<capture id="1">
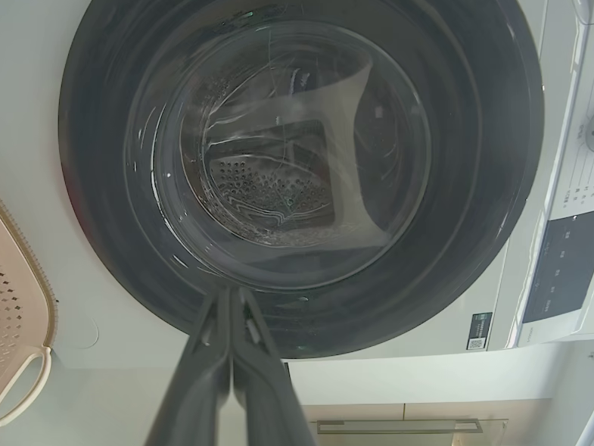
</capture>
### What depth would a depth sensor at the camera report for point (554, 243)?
38.7 cm

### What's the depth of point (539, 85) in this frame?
30.1 cm

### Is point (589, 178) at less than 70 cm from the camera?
yes

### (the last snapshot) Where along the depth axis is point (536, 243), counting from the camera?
38.3 cm

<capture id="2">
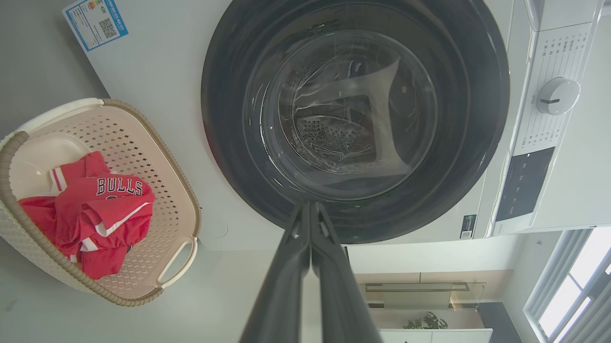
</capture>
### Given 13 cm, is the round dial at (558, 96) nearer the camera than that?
no

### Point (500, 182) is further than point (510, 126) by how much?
4.7 cm

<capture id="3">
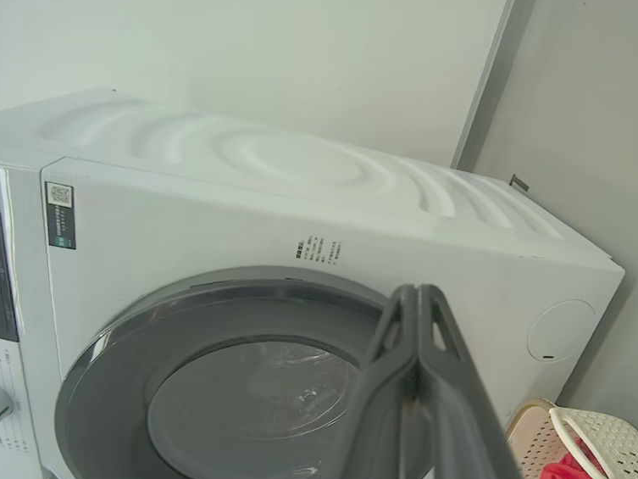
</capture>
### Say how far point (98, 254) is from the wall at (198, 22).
60.1 cm

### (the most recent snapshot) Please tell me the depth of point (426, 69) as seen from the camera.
86.3 cm

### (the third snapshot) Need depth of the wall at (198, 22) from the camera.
82.5 cm

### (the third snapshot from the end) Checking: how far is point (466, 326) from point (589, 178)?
18.5 cm

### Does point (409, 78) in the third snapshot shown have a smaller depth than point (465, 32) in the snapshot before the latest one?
no

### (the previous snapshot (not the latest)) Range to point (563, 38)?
23.2 cm

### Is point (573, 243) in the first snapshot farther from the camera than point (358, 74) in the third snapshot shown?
no

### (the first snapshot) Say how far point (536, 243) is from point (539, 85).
15.1 cm

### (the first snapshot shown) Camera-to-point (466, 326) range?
44.0 cm

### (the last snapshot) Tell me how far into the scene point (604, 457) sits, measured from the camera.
33.6 cm

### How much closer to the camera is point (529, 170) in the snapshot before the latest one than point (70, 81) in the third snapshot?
53.8 cm

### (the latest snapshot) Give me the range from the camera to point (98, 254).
38.7 cm

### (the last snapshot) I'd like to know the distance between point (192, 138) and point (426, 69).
57.1 cm

